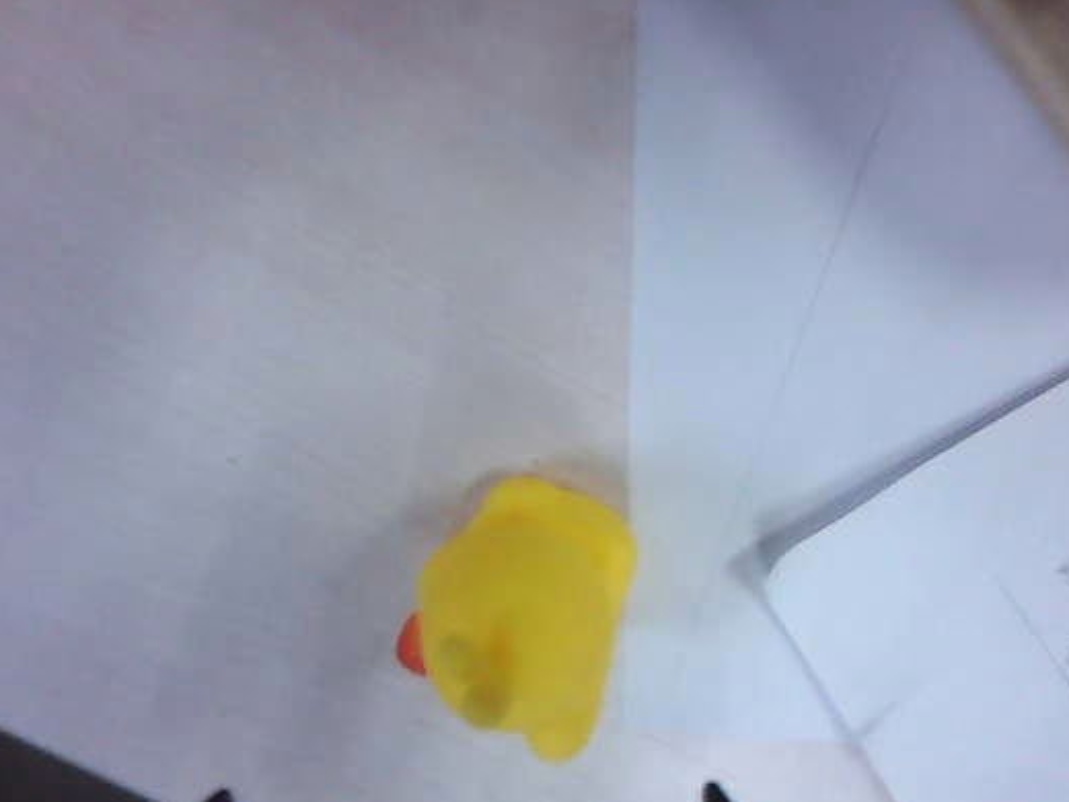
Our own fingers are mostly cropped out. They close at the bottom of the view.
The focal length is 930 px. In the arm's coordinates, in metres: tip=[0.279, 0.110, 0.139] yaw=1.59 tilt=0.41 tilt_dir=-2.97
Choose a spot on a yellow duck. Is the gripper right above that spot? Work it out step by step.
Yellow duck: pixel (510, 628)
Where the gripper would land: (543, 602)
Error right in the picture ≈ -0.005 m
Error up in the picture ≈ -0.003 m
Picture right, in the arm's axes = (cos(yaw), sin(yaw)) = (cos(1.59), sin(1.59)) = (-0.019, 1.000)
Picture up, in the arm's axes = (-sin(yaw), cos(yaw)) = (-1.000, -0.019)
Move = error right × picture right + error up × picture up = -0.005 × (-0.019, 1.000) + (-0.003) × (-1.000, -0.019) = (0.003, -0.005) m
Goal = tip + move = (0.279, 0.110) + (0.003, -0.005) = (0.282, 0.105) m
Distance to move = √(0.003² + (-0.005)²) = 0.006 m
Lined up (within 0.02 m)? 0.006 < 0.02, so yes
